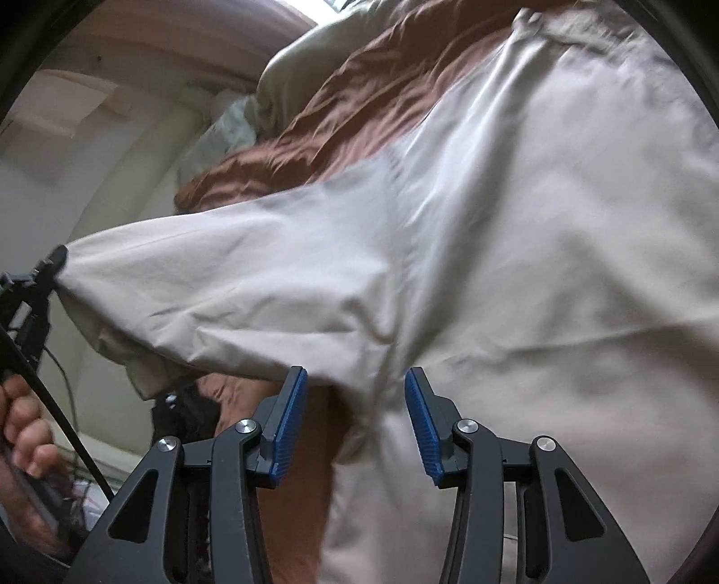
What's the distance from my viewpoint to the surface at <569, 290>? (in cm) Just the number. 9.8
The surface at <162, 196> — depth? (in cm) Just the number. 90.4
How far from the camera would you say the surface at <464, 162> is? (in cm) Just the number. 19.6
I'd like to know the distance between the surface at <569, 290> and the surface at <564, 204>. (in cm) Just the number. 5.4
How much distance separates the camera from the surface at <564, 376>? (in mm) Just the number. 87
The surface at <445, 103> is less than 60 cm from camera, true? yes
